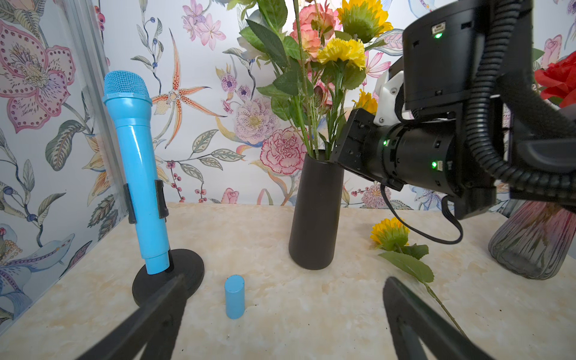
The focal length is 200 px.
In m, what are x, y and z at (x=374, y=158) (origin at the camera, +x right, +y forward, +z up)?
(0.094, 0.211, 0.017)

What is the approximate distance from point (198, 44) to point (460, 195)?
1.737ft

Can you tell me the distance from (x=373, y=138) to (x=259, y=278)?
0.306m

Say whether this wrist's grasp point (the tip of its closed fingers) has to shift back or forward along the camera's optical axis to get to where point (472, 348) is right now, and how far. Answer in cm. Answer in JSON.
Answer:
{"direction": "back", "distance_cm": 3.7}

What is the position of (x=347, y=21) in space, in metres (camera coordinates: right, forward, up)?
(0.110, 0.358, 0.256)

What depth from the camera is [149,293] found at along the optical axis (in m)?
0.322

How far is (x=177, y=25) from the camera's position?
1.434 ft

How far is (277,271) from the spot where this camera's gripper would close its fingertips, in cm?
32.5

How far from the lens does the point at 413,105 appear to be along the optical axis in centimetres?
14.6

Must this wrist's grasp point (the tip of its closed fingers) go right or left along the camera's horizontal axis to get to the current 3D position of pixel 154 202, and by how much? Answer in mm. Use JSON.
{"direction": "left", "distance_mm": 162}

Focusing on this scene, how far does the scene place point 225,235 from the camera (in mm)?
472

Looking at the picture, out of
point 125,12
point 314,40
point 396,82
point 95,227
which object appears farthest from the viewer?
point 95,227

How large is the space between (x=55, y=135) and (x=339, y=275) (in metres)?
0.607

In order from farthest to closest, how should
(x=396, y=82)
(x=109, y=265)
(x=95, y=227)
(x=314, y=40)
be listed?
(x=95, y=227) → (x=109, y=265) → (x=314, y=40) → (x=396, y=82)

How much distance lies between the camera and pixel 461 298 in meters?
0.369

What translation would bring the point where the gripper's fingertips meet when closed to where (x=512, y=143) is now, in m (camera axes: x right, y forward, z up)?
(0.129, 0.018, 0.067)

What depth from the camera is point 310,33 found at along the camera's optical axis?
0.327 m

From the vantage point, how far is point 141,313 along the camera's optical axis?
0.071 meters

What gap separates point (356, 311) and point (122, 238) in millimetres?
491

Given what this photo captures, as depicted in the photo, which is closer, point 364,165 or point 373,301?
point 364,165

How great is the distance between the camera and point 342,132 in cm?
24.2

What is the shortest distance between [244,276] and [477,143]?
1.236 ft

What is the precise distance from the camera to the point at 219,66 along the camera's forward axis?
1.543 ft

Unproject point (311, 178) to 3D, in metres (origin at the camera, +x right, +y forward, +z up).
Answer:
(0.043, 0.339, -0.005)

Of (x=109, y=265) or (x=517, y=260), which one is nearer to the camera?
(x=109, y=265)

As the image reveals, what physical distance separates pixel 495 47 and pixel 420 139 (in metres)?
0.063

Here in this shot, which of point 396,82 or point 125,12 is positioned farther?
point 125,12
